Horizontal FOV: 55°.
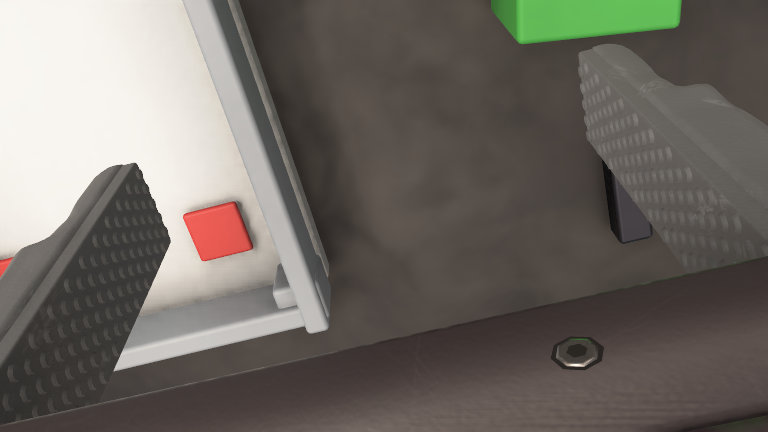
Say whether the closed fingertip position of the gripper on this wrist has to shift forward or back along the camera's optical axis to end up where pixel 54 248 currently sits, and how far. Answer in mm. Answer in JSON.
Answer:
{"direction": "back", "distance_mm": 39}

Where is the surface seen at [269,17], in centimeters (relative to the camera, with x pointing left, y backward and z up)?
(4.2, -26.7, 7.2)

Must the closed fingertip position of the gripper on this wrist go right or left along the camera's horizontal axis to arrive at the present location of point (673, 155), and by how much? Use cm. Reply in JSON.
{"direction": "right", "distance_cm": 5.3}

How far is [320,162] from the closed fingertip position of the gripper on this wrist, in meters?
0.110

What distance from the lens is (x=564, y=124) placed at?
0.290 metres

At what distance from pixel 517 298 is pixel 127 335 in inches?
8.04

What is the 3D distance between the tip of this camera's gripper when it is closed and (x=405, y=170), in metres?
0.112

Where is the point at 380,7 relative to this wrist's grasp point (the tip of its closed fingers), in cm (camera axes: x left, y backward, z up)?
(-0.4, -8.2, 5.9)

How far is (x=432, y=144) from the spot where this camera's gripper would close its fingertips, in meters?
0.110

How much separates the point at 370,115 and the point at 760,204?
0.196m

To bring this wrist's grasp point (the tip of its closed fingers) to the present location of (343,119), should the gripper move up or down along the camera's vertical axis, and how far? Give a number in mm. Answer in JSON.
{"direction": "up", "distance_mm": 21}

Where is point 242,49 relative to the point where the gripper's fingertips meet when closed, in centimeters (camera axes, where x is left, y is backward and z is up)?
(4.3, -6.4, 4.0)

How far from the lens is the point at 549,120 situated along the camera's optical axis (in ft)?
0.948

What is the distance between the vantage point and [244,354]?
0.335 metres

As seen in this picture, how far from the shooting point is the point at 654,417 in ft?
0.195

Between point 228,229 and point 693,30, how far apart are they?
192mm

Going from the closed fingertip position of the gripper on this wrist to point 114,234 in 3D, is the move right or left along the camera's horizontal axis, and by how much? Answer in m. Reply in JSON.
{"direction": "left", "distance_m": 0.054}

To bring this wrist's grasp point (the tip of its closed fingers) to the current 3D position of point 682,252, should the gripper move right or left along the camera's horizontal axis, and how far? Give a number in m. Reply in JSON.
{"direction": "right", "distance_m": 0.058}

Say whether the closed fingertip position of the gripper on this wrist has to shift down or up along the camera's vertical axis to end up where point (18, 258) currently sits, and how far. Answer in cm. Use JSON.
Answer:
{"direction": "down", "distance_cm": 2.5}

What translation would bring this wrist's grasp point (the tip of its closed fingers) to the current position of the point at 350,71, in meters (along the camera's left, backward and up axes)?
(0.008, -0.092, 0.038)
